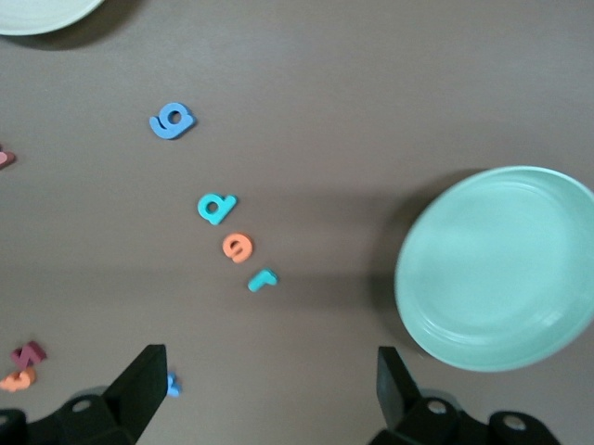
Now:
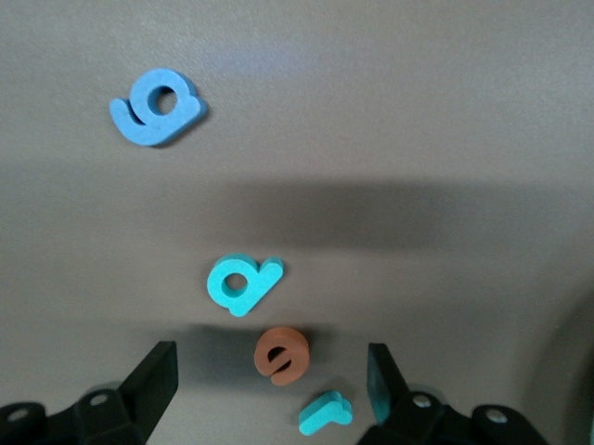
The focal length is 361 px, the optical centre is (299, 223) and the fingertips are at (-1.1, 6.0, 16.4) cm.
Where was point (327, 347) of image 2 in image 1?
[262, 243]
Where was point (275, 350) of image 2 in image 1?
[234, 242]
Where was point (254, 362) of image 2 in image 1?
[223, 249]
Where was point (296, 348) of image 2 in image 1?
[245, 241]
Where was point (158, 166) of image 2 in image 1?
[172, 149]
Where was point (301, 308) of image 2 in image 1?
[247, 222]
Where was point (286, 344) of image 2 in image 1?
[240, 239]
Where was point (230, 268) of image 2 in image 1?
[209, 199]
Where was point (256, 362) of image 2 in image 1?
[224, 249]
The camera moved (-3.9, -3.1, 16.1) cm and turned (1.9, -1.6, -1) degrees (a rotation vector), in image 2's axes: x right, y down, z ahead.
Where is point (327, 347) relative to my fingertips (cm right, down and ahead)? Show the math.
Match in image 1: (262, 243)
Lens distortion: small
Without the rotation = (262, 243) rotated by (-1.9, 1.6, 1) degrees = (272, 254)
Disparity in y = 254 − 347 = -93 px
Pixels from centre = 254 − 223 = 31 px
Depth = (focal length × move down − pixels from centre × move ahead) / disparity = (361 × (-3.1) − 31 × 16.1) / (-93) = (-1119.1 − 499.1) / (-93) = -1618.2 / (-93) = 17.4 cm
Right of the camera = (x − centre x) × depth / focal length = (327 − 299) × 17.4 / 361 = 1.3 cm
Down from the camera = (y − centre y) × depth / focal length = (347 − 223) × 17.4 / 361 = 6.0 cm
From the fingertips = (right, down, depth) − fingertips = (1.3, 6.0, 17.4) − (-1.1, 6.0, 16.4) = (2.4, 0.0, 1.0) cm
If I closed now, would that point be between the fingertips? maybe
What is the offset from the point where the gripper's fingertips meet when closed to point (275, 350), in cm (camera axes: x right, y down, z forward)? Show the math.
Match in image 1: (234, 242)
Lens distortion: small
Without the rotation = (234, 242) rotated by (-1.9, 1.6, 1) degrees = (244, 253)
Disparity in y = 253 − 350 = -97 px
Pixels from centre = 253 − 223 = 30 px
Depth = (focal length × move down − pixels from centre × move ahead) / disparity = (361 × (-3.1) − 30 × 16.1) / (-97) = (-1119.1 − 483) / (-97) = -1602.1 / (-97) = 16.5 cm
Right of the camera = (x − centre x) × depth / focal length = (275 − 299) × 16.5 / 361 = -1.1 cm
Down from the camera = (y − centre y) × depth / focal length = (350 − 223) × 16.5 / 361 = 5.8 cm
From the fingertips = (right, down, depth) − fingertips = (-1.1, 5.8, 16.5) − (-1.1, 6.0, 16.4) = (0.0, -0.2, 0.1) cm
If I closed now, would that point be between the fingertips? yes
